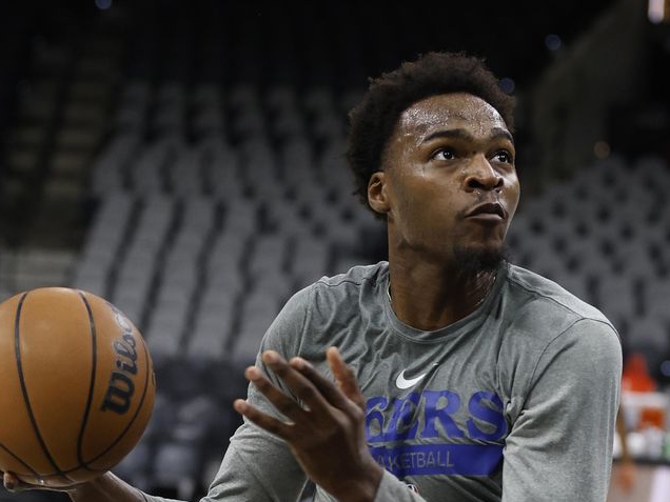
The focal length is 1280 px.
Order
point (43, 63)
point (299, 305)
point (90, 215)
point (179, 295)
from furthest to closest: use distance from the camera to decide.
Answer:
1. point (43, 63)
2. point (90, 215)
3. point (179, 295)
4. point (299, 305)

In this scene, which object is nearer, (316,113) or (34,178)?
(34,178)

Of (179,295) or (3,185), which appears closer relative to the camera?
(179,295)

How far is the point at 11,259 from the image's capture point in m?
10.9

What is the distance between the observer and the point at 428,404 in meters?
2.04

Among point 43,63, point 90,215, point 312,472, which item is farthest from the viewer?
point 43,63

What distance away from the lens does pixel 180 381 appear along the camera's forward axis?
824cm

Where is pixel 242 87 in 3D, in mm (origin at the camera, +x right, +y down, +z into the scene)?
(-904, -1601, 12512)

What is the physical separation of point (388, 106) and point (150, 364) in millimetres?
629

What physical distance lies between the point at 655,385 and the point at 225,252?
128 inches

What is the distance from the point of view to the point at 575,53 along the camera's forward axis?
48.8ft

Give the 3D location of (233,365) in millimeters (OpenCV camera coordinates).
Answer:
(-662, 748, 8338)

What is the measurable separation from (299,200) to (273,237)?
907mm

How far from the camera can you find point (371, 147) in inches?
90.3

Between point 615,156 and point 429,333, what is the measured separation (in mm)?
11059

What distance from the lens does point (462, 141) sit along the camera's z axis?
6.81 feet

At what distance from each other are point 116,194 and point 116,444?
8538mm

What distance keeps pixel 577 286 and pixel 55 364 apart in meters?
7.43

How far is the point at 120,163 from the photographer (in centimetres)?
1111

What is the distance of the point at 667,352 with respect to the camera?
8.86 meters

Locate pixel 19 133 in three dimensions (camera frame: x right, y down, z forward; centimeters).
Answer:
(-320, -120, 1295)

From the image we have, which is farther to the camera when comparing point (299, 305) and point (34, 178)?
point (34, 178)

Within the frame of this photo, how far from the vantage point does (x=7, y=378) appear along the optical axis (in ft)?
6.94
